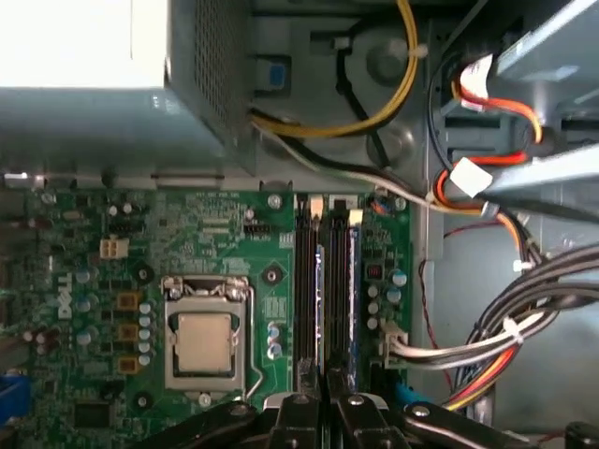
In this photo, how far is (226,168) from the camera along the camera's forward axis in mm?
193

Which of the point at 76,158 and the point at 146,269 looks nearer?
the point at 76,158

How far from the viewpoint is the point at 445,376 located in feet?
0.743

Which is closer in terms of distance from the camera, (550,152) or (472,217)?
(550,152)

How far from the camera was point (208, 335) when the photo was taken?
8.27 inches

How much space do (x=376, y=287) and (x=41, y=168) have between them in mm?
200

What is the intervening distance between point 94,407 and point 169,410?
0.144ft

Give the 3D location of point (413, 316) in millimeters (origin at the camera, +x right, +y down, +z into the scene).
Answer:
(70, 53, 225)

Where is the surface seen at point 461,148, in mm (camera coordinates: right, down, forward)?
(98, -48, 220)

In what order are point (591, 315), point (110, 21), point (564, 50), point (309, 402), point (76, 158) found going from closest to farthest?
point (110, 21) → point (309, 402) → point (564, 50) → point (76, 158) → point (591, 315)

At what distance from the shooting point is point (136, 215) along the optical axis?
8.47 inches

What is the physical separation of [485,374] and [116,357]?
19.7cm

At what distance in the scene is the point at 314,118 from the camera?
0.225 metres

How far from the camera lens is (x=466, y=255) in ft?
0.757

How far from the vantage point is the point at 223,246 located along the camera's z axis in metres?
0.216

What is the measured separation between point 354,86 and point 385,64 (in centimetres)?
2.3

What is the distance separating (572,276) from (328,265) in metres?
0.111

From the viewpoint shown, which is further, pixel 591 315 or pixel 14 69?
pixel 591 315

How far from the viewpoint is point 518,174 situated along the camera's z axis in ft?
0.426

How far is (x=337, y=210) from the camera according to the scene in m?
0.205

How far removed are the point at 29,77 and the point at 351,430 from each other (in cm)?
10.5

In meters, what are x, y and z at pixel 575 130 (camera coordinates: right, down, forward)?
(0.166, -0.059, 0.220)

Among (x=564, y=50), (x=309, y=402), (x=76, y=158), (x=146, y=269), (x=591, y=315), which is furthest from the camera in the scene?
(x=591, y=315)
